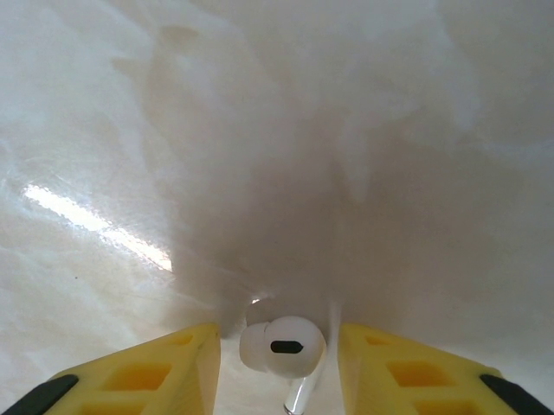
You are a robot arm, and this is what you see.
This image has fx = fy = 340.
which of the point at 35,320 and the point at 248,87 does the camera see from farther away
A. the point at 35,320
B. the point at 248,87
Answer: A
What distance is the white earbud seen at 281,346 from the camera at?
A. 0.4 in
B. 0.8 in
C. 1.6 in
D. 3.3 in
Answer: D
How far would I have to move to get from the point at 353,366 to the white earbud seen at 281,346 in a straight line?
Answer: 0.7 in.
